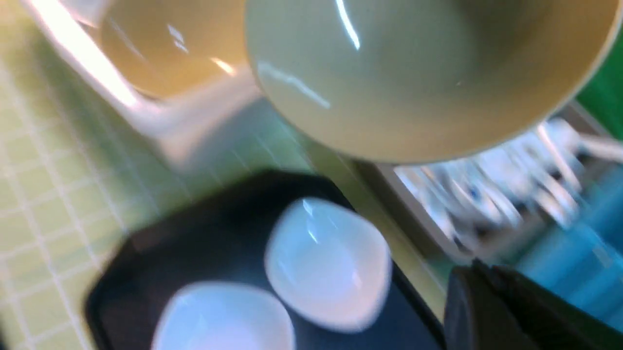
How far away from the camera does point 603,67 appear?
21.61 inches

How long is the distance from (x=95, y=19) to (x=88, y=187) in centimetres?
19.8

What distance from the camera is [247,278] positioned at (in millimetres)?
479

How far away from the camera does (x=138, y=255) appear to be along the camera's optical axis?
453 mm

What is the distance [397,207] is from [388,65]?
0.263m

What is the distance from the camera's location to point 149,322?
442mm

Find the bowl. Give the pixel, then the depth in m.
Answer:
(414, 73), 0.291 m

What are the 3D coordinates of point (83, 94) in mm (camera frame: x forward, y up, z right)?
(569, 114, -303)

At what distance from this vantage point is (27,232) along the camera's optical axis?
1.539 ft

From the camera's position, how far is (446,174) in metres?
0.500

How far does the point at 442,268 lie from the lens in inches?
20.71

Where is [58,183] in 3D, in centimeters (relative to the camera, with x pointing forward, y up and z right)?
(50.2, 0.0, -29.6)

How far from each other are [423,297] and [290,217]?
0.576 feet

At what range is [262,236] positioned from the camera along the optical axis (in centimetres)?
50.8

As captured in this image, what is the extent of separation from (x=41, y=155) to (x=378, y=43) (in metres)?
0.426

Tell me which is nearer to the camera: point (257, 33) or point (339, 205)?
point (257, 33)

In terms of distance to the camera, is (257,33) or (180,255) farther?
(180,255)

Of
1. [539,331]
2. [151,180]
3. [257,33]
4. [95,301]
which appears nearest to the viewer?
[539,331]
